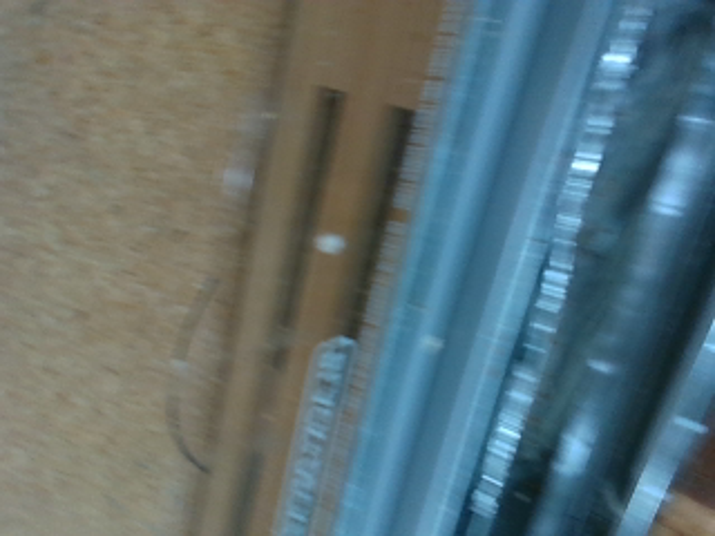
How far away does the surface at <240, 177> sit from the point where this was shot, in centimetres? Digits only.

19.6

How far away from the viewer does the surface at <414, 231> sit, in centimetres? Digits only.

17.0

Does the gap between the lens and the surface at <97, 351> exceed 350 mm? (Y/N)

N

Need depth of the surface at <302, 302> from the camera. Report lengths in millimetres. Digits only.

199

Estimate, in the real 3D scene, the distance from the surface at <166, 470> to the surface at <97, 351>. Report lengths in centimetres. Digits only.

5.9

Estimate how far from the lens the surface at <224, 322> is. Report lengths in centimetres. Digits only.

21.6

